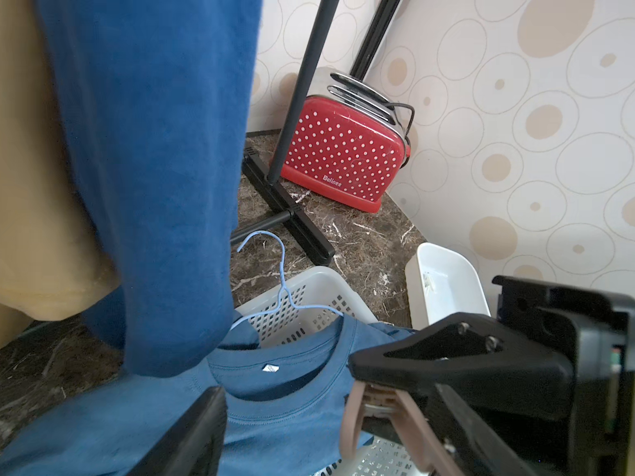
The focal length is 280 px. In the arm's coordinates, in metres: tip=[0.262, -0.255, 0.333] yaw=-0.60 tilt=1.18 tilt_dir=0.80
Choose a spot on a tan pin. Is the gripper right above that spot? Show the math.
Tan pin: pixel (356, 420)
Spot straight below the gripper: (232, 453)
Error right in the picture ≈ 0.019 m
Error up in the picture ≈ -0.001 m
Picture right, in the arm's axes = (cos(yaw), sin(yaw)) = (cos(-0.60), sin(-0.60)) = (0.825, -0.565)
Picture up, in the arm's axes = (-sin(yaw), cos(yaw)) = (0.565, 0.825)
Move = error right · picture right + error up · picture up = 0.019 · (0.825, -0.565) + (-0.001) · (0.565, 0.825) = (0.015, -0.012) m
Target = tip + move = (0.262, -0.255) + (0.015, -0.012) = (0.277, -0.267) m
Distance to move = √(0.015² + (-0.012)²) = 0.019 m
Lined up (within 0.02 m)? 0.019 < 0.02, so yes
